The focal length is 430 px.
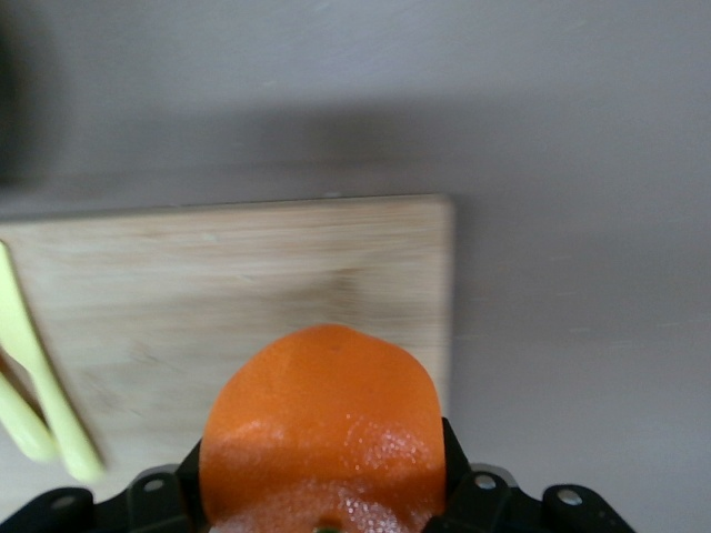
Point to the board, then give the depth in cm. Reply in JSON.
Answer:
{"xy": [222, 278], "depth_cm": 23.0}

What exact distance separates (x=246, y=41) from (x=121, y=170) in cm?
9.1

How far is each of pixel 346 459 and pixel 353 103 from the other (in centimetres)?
16.4

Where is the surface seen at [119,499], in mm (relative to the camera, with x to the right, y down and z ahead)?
(-64, 61, 114)

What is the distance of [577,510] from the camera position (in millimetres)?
96

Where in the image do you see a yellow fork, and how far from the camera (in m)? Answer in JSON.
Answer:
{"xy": [24, 420], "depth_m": 0.262}

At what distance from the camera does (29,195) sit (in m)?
0.223

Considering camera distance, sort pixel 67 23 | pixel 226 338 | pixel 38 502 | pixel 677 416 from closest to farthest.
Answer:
1. pixel 38 502
2. pixel 67 23
3. pixel 226 338
4. pixel 677 416

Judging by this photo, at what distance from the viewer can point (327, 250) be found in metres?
0.225

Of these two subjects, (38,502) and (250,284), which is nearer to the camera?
(38,502)

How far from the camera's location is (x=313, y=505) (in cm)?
10.2

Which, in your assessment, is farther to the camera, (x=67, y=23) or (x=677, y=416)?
(x=677, y=416)

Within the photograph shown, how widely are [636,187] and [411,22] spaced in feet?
0.478

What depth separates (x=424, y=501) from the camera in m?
0.108

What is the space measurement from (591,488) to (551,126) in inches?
10.94

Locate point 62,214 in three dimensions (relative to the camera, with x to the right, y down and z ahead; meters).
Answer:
(-0.156, -0.030, 0.224)

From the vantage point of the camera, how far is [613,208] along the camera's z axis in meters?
0.233

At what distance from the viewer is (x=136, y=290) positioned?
0.233 meters

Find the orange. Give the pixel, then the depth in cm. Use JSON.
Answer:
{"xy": [322, 422], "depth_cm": 10.4}

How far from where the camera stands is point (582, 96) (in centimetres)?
20.8
